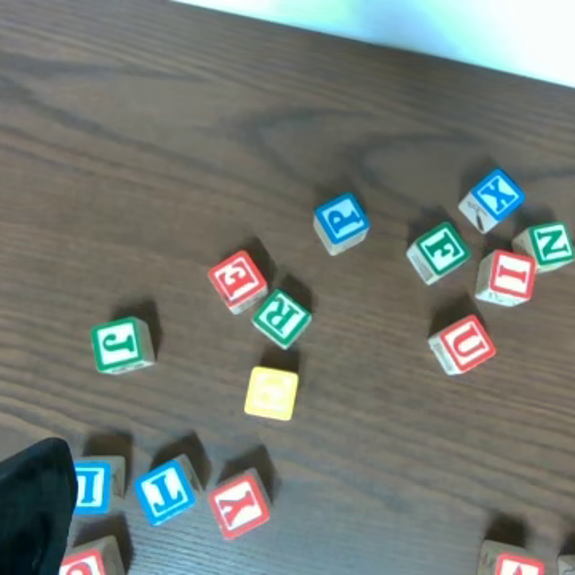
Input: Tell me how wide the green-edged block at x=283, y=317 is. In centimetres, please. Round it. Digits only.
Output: 3
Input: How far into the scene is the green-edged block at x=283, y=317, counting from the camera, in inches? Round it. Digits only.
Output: 14
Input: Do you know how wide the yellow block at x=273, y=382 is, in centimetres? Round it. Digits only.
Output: 3
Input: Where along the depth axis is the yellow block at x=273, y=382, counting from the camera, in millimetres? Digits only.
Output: 336
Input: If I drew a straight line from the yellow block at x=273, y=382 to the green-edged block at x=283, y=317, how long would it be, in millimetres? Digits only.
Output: 43
